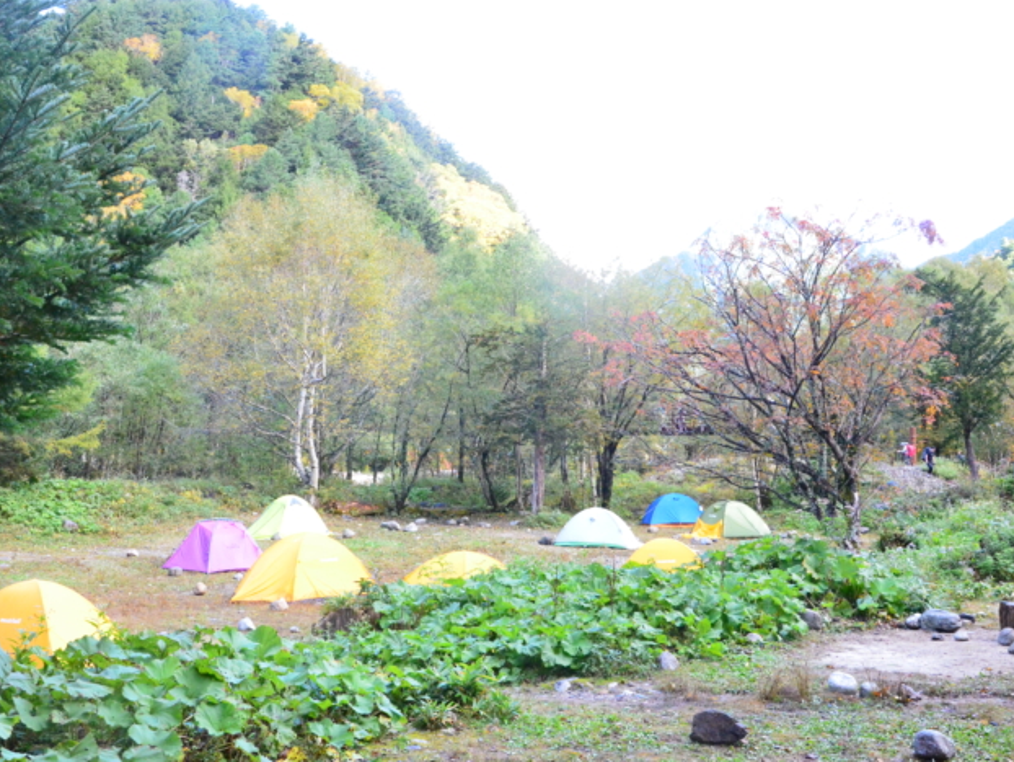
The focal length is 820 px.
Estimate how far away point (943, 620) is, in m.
5.961
